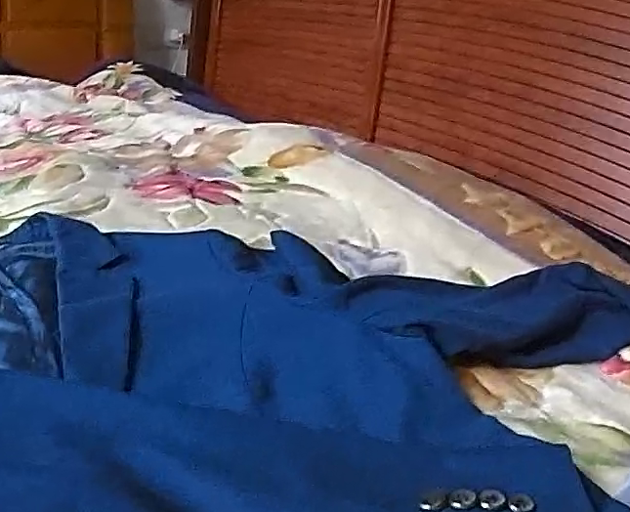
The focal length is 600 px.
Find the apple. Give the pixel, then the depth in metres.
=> There isn't an apple in this view.
Where in the image do you see a blue jacket, and how far from the camera (in metres)?
=> column 112, row 511, 0.198 m
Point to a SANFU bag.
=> I can't spot any SANFU bag.
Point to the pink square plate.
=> I'd need a view that shows the pink square plate, and this one doesn't.
Locate the slatted wardrobe and estimate the distance from the camera (metres).
=> column 552, row 3, 0.808 m
Tell me by how much the spot at pixel column 153, row 34 is farther from the camera than the spot at pixel column 221, row 273.
=> About 1.319 m.
How far back from the lens is the spot at pixel column 115, row 192?
=> About 0.626 m.
